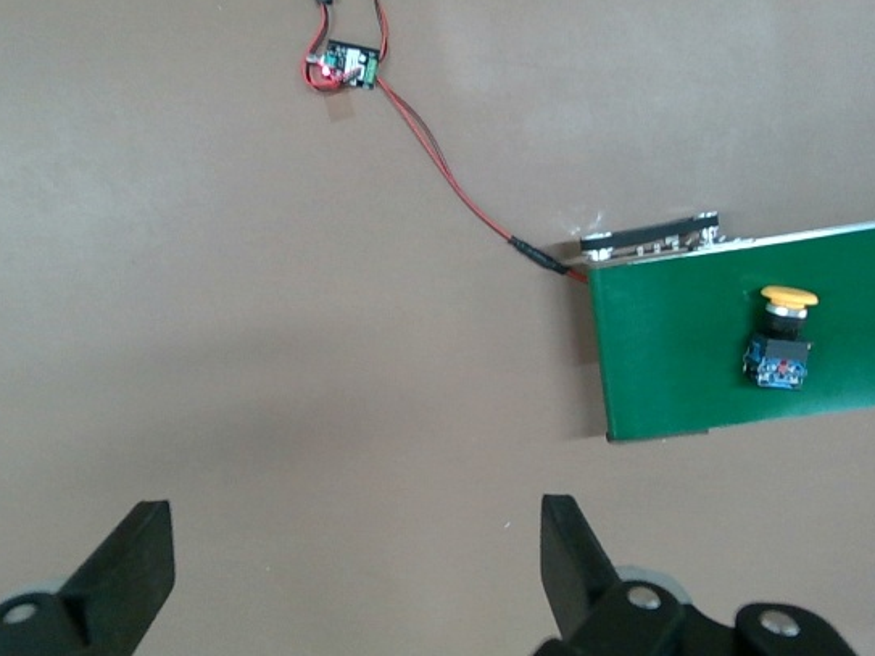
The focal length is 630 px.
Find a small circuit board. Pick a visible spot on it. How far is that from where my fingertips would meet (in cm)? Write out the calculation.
Where the fingertips would meet: at (360, 512), depth ≈ 16.4 cm
Small circuit board: at (347, 63), depth ≈ 56.4 cm
Ahead = object depth - fingertip depth = 56.4 - 16.4 = 40.0 cm
Right of the fingertips ≈ -3.7 cm
Down from the fingertips ≈ -25.4 cm
Distance = √(ahead² + right² + down²) = √(40.0² + (-3.7)² + (-25.4)²) = 47.5 cm
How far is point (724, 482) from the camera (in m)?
0.60
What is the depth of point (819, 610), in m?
0.60
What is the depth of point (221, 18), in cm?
57.4
